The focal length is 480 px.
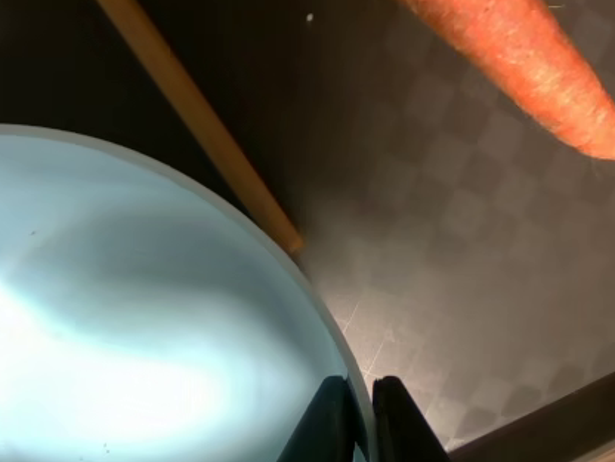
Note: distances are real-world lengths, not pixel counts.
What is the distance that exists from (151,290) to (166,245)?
1.3 centimetres

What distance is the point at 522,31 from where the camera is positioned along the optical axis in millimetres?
109

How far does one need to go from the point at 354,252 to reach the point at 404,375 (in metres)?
0.04

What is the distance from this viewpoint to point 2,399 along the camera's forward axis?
124 mm

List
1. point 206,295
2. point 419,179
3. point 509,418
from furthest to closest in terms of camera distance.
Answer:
point 509,418 > point 419,179 > point 206,295

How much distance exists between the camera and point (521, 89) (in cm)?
11.9

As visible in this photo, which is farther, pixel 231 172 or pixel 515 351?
pixel 515 351

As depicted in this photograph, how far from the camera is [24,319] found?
122mm

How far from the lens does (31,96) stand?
12.2cm

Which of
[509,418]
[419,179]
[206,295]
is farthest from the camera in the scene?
[509,418]

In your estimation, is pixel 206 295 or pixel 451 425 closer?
pixel 206 295

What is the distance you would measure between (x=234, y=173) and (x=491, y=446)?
4.79 inches

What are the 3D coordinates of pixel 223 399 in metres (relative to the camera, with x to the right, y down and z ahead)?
(-0.020, 0.041, 0.121)

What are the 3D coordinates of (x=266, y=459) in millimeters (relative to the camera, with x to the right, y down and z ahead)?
(-10, 58, 123)

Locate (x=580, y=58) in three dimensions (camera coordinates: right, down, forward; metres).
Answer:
(0.070, -0.045, 0.116)

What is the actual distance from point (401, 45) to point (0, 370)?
5.08 inches

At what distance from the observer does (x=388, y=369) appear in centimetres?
14.7

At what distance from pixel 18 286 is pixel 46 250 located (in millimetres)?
12

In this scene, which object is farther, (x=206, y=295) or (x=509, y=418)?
(x=509, y=418)

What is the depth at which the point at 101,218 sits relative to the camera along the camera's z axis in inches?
4.38

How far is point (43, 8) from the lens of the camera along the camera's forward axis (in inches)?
4.64

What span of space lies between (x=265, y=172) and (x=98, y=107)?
0.04 metres

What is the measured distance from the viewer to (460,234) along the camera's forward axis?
0.14 meters
